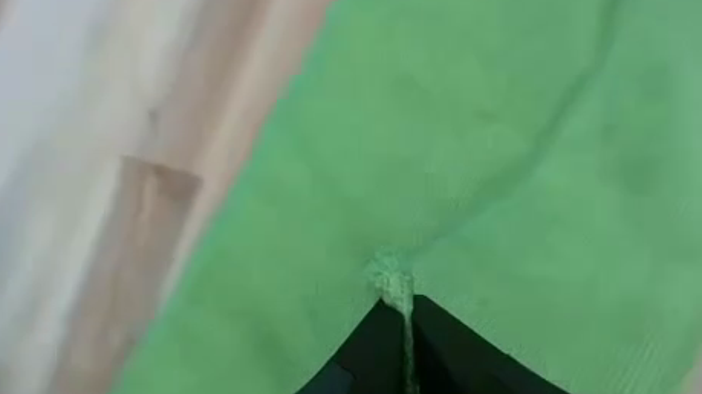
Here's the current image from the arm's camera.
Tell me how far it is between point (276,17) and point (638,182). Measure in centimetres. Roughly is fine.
19 cm
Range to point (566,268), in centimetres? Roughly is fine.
20 cm.
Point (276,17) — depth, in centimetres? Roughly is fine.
It's about 25 cm away.
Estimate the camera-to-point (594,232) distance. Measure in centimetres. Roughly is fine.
Close to 21 cm.
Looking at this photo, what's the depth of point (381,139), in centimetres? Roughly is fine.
It's 23 cm away.
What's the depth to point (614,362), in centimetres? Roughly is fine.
The camera is 19 cm from point (614,362).
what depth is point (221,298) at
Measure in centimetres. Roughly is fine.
I'd say 20 cm.
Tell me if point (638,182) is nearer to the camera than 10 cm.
no
